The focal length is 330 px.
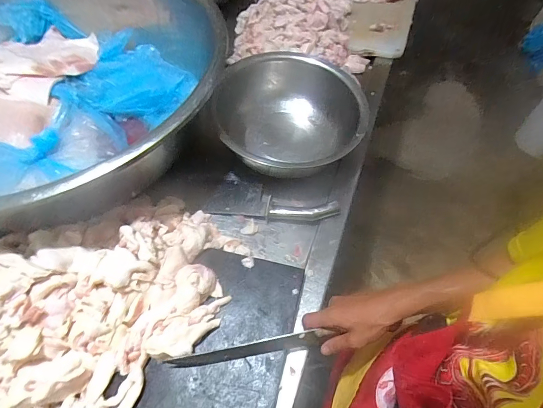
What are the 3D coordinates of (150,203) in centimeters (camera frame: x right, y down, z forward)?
(-24.2, -0.1, 66.5)

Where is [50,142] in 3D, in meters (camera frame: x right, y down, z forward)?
(-0.440, -0.123, 0.662)

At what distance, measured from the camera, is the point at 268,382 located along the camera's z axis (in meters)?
0.505

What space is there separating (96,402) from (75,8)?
966 mm

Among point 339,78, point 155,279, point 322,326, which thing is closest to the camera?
point 322,326

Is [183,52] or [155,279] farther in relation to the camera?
[183,52]

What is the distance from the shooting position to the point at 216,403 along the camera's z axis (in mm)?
495

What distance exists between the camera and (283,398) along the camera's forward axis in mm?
518

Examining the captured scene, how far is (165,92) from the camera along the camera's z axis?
770 mm

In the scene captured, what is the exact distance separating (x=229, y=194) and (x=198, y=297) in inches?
9.51

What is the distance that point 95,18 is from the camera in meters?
0.918

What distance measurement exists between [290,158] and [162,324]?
468 mm

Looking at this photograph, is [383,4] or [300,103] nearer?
[300,103]

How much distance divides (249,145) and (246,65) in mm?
200

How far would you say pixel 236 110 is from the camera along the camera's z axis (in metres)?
0.803

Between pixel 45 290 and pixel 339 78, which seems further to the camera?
pixel 339 78

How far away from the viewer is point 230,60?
912 mm

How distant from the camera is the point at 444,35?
40.21 inches

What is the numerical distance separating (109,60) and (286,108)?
0.462 m

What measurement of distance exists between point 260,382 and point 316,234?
0.293m

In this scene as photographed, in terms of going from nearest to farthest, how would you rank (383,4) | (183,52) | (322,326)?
(322,326) < (183,52) < (383,4)

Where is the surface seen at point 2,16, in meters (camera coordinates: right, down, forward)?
(-0.631, -0.440, 0.782)

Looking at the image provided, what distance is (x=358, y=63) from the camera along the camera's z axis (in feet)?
3.238
